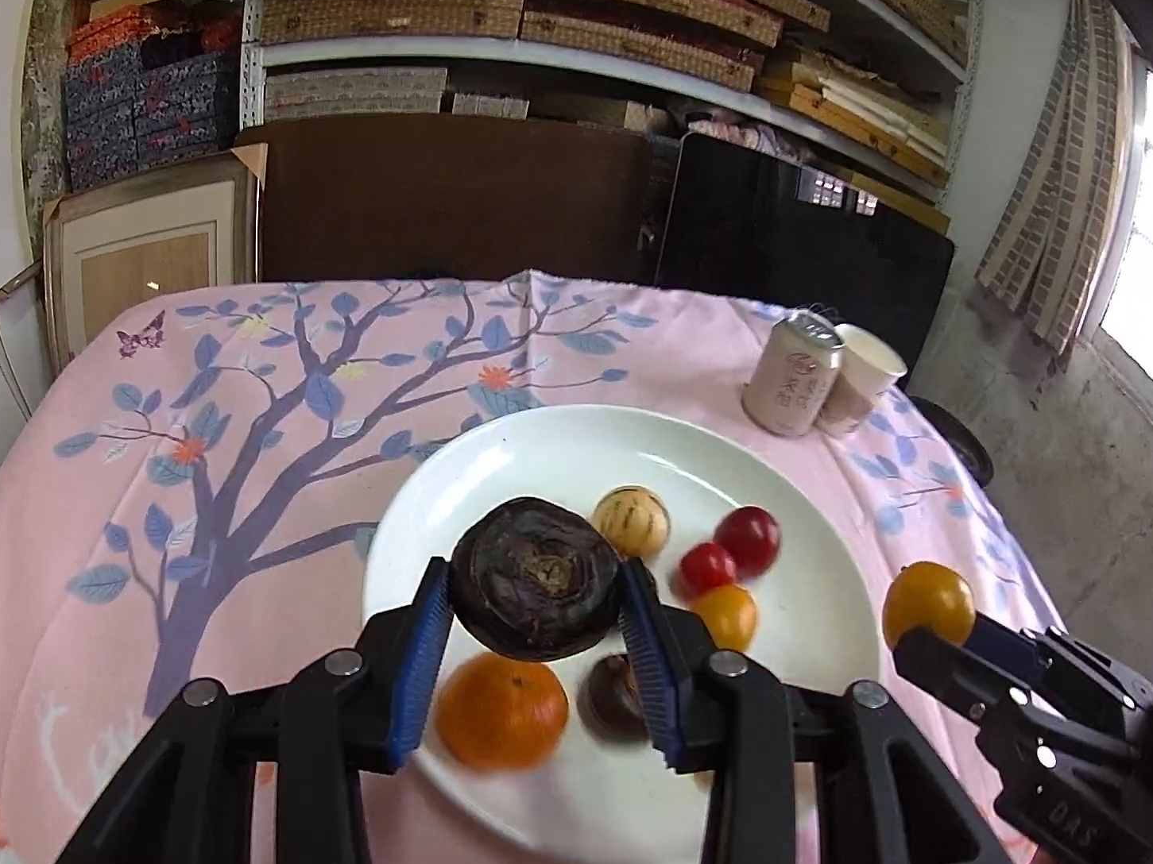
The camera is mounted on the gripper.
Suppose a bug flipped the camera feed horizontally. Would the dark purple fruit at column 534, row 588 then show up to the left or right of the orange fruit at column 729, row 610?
right
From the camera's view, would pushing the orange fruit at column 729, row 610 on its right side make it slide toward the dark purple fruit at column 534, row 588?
yes
